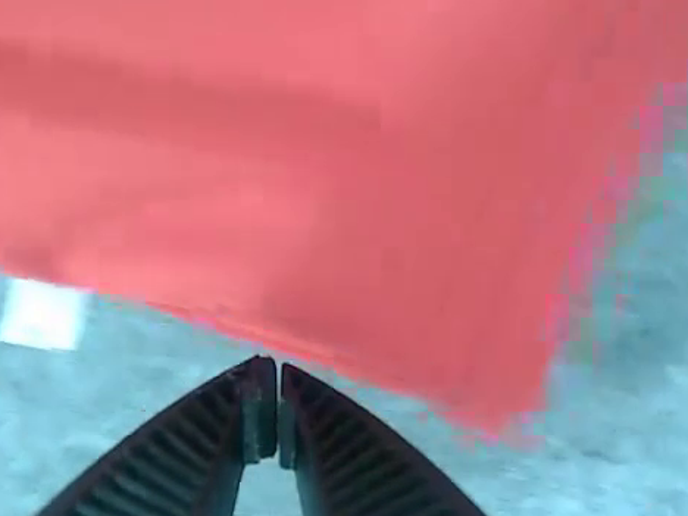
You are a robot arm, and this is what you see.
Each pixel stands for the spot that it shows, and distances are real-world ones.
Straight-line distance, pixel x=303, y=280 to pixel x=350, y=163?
approx. 2.8 centimeters
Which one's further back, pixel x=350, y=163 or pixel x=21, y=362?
pixel x=21, y=362
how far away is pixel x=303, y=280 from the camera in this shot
approx. 14.1 centimeters
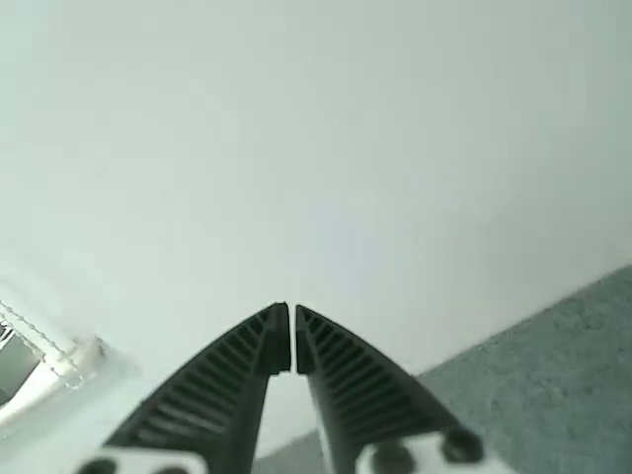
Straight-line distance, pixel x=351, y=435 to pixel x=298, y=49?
approx. 36.1 centimeters
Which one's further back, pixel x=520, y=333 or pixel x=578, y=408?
pixel x=520, y=333
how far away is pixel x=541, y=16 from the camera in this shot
approx. 38.3 centimeters
